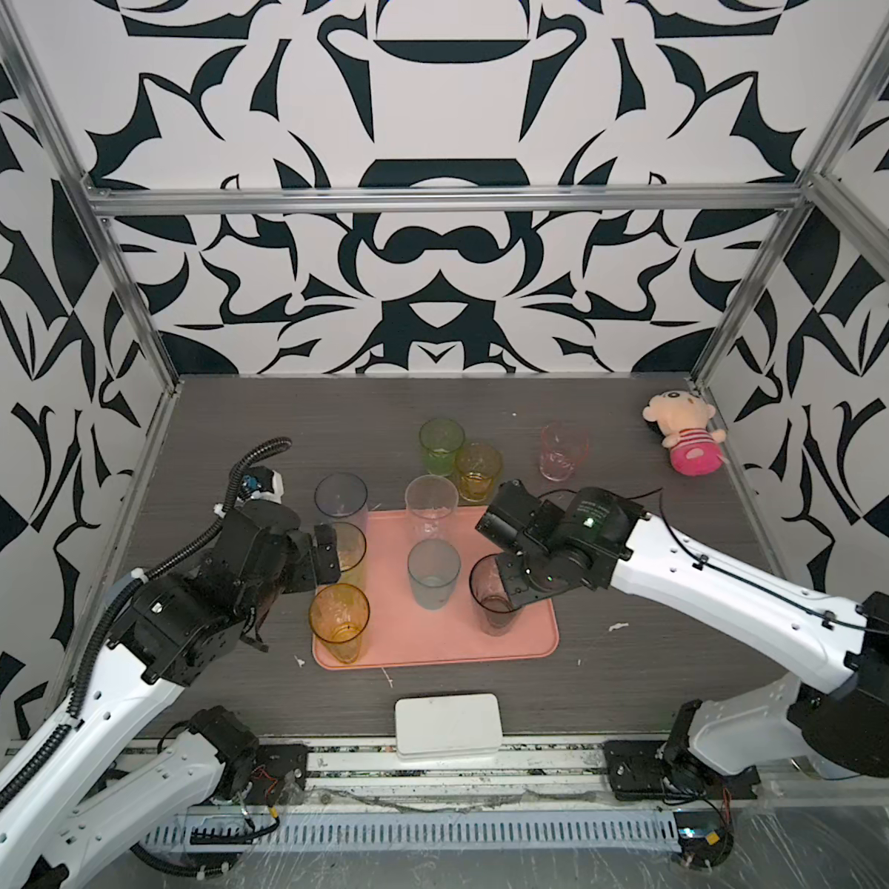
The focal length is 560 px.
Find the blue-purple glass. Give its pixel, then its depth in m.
(340, 495), 0.880 m
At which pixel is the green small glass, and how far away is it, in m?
(441, 442), 1.089 m
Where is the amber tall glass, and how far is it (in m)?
(345, 608), 0.791 m
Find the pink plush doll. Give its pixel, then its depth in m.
(684, 420), 1.079 m
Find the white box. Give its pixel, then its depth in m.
(454, 725), 0.752 m
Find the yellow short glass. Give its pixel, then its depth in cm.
(478, 464), 104.1 cm
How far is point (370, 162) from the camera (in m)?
0.927
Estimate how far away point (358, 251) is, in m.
1.054
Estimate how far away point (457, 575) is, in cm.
82.5
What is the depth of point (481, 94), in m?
0.845
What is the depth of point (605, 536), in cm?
50.5
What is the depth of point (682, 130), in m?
0.890
